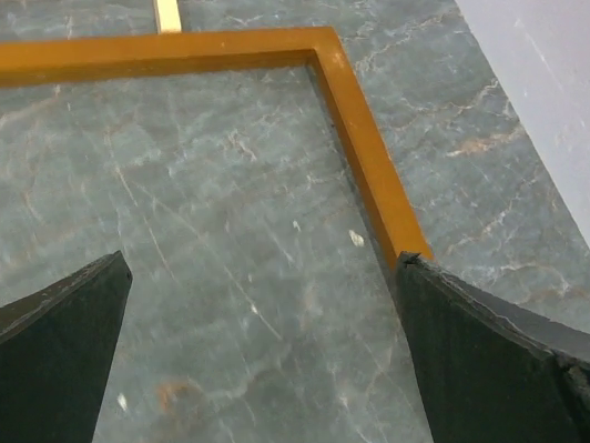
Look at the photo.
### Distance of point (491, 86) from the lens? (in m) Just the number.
0.352

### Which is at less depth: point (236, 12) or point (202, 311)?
point (202, 311)

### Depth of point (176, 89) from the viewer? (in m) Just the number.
0.287

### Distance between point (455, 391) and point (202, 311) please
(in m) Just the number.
0.148

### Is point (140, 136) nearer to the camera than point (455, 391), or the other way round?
point (455, 391)

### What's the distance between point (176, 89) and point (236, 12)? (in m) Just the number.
0.082

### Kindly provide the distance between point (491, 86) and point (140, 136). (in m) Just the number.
0.250

